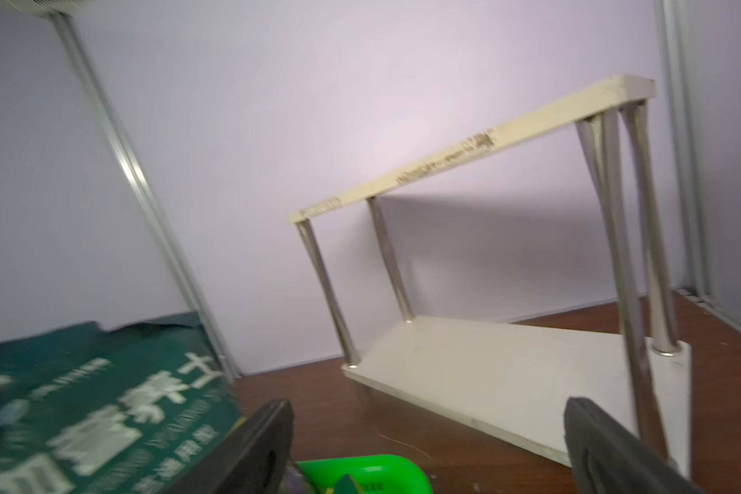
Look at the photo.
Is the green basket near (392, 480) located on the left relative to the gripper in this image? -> Yep
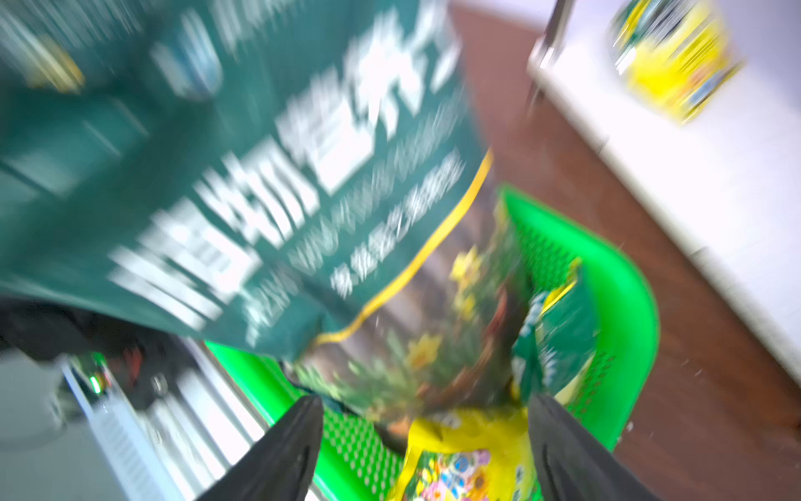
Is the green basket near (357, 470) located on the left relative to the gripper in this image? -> Yep
